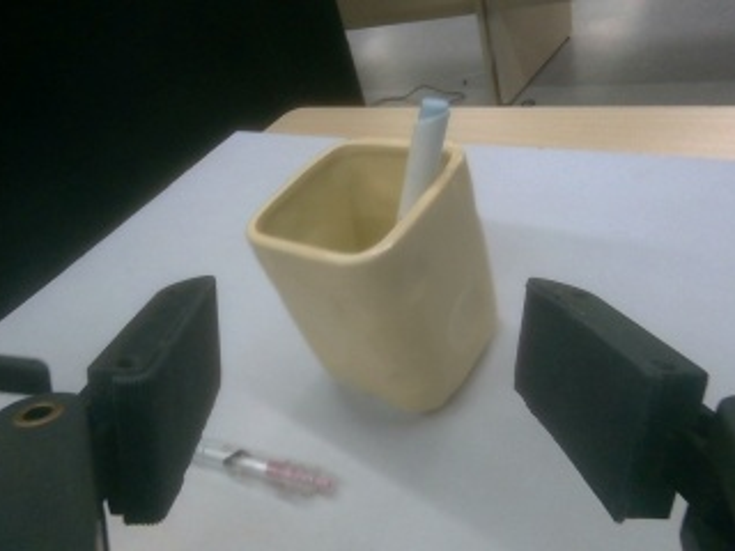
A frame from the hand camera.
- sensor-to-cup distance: 18.9 centimeters
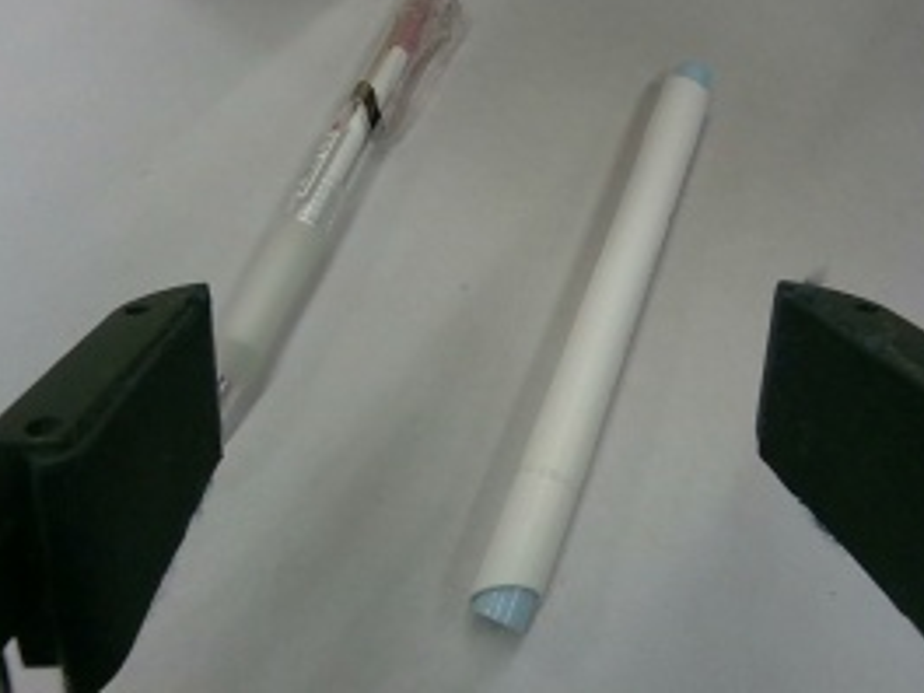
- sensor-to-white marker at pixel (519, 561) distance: 14.2 centimeters
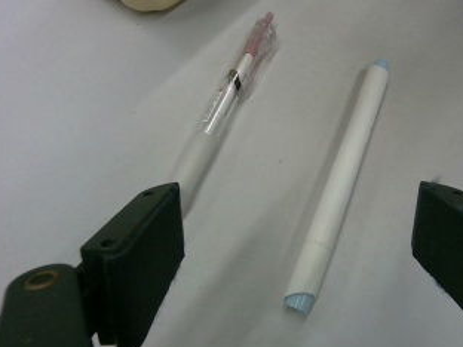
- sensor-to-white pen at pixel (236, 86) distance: 17.8 centimeters
